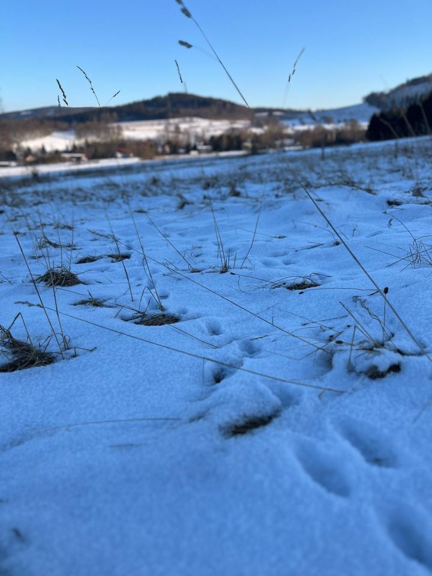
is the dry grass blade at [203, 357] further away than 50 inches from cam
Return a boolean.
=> False
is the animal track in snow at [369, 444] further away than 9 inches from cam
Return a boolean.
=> True
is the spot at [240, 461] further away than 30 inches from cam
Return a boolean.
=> False
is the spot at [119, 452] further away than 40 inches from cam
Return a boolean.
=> False
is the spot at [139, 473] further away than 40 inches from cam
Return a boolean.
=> False
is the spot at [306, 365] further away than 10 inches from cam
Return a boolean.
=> True
